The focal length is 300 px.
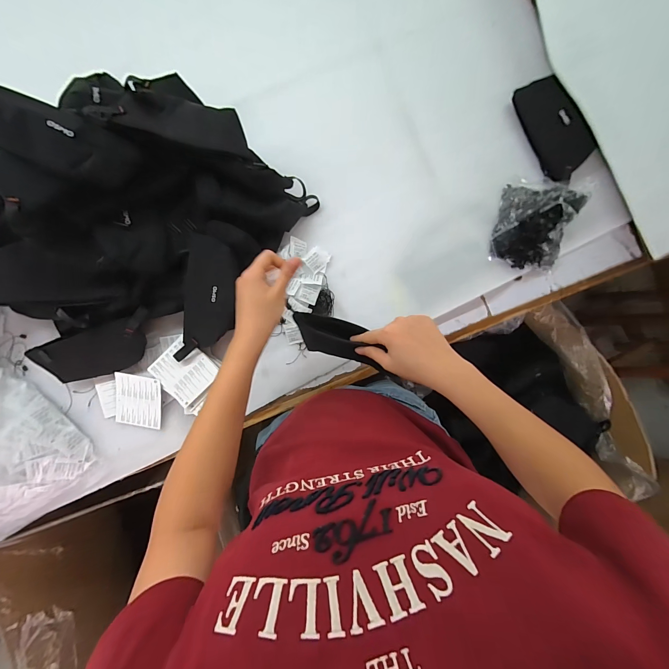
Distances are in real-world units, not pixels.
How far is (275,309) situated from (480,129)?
0.570 meters

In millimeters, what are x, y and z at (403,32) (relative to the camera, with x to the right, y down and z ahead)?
(137, -601, 604)

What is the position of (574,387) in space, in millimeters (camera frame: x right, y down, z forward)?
(651, 143, 824)

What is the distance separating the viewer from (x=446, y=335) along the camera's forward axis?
0.602 metres

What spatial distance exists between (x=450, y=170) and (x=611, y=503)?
0.605 meters

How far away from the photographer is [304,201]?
22.71 inches

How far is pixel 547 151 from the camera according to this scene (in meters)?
0.587

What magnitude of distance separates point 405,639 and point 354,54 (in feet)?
2.991

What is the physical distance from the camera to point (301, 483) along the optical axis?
10.74 inches

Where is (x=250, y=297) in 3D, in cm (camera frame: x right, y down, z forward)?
(-10.4, -4.6, 37.8)

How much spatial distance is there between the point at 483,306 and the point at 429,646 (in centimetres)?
55.2

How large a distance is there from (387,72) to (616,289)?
1.273 metres

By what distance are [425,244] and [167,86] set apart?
556mm

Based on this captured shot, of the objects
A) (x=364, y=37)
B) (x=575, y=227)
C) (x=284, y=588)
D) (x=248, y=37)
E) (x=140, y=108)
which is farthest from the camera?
(x=248, y=37)

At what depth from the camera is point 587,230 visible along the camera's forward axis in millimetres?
564

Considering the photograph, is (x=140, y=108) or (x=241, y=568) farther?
(x=140, y=108)

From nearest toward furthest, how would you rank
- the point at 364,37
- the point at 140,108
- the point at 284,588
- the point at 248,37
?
the point at 284,588 < the point at 140,108 < the point at 364,37 < the point at 248,37

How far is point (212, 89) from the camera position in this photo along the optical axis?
2.424 feet

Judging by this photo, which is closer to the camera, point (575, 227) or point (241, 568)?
point (241, 568)

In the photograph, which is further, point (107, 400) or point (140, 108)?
point (107, 400)

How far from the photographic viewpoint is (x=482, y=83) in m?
0.592

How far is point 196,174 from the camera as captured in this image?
49.6cm

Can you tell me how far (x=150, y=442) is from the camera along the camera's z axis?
570 millimetres
